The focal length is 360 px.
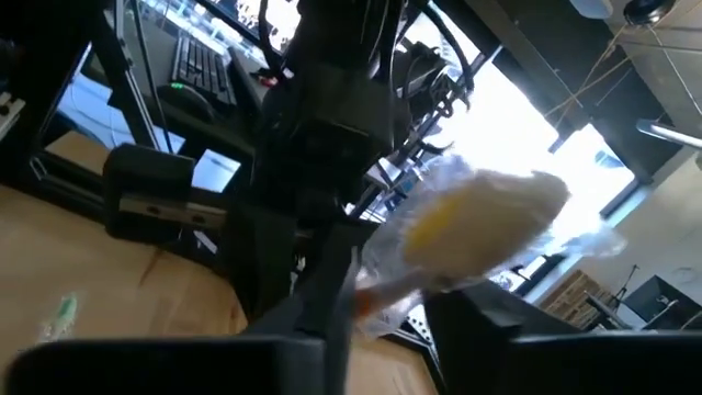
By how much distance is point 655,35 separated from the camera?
10.353 feet

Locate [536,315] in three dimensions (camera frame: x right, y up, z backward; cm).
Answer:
(3.2, -2.1, -6.3)

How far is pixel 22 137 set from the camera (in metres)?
0.377

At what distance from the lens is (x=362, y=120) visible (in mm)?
180

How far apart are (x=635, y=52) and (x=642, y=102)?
644 millimetres

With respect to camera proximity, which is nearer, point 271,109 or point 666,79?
point 271,109

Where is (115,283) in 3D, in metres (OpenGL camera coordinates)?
(-0.274, -0.098, -0.395)

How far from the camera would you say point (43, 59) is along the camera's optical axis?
0.349 metres

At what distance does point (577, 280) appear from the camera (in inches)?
175.02

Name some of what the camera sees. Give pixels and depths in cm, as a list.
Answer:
- orange handle (382, 294): 9.0 cm

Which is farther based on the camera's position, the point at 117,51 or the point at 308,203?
the point at 117,51

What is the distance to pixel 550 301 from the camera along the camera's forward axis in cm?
453.2

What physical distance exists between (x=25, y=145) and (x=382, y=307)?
478 mm

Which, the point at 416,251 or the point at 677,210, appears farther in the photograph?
the point at 677,210

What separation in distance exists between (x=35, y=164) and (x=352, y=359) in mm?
500

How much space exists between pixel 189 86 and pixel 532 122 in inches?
149.49

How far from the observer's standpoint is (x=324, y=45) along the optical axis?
20.5 centimetres

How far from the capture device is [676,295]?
8.791ft
